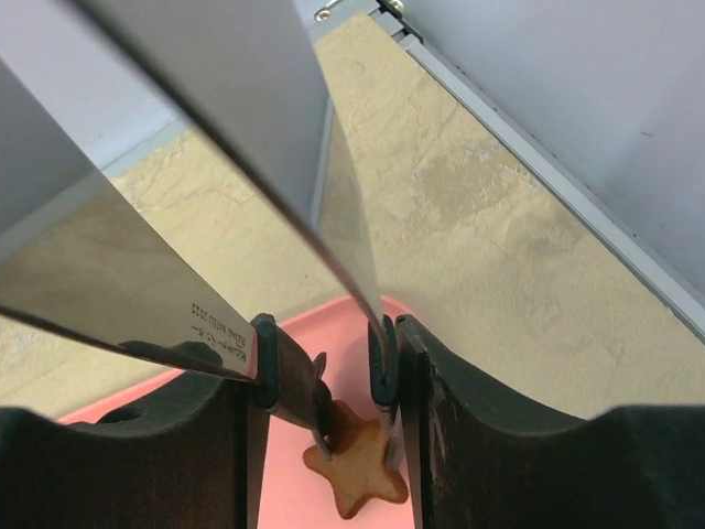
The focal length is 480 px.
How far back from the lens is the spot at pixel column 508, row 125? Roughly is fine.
0.28 metres

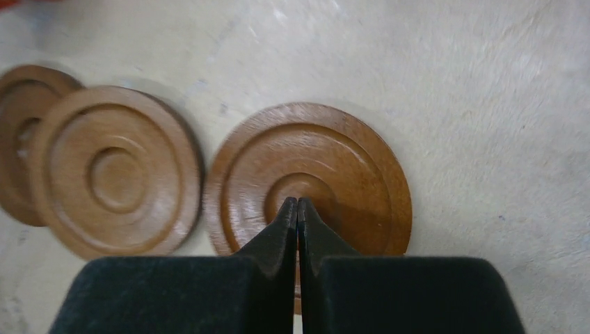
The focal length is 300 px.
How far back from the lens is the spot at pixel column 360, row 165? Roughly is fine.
0.15 metres

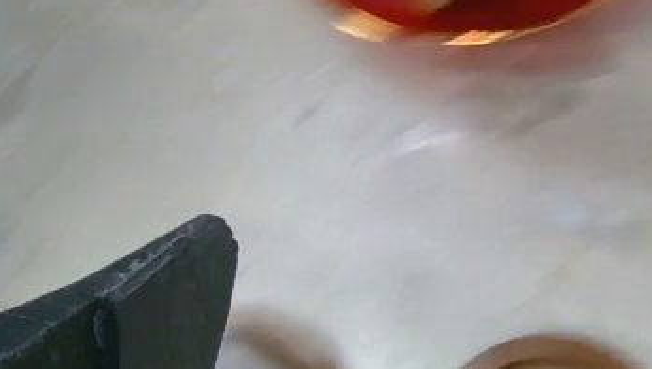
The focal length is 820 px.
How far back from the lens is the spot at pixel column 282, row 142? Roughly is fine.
0.43 metres

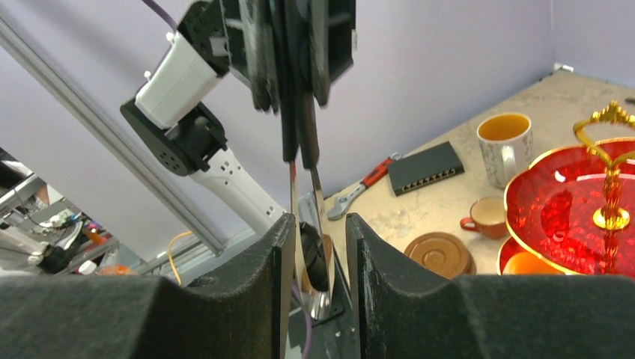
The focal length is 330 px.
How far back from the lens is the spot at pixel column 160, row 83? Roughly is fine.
0.37 metres

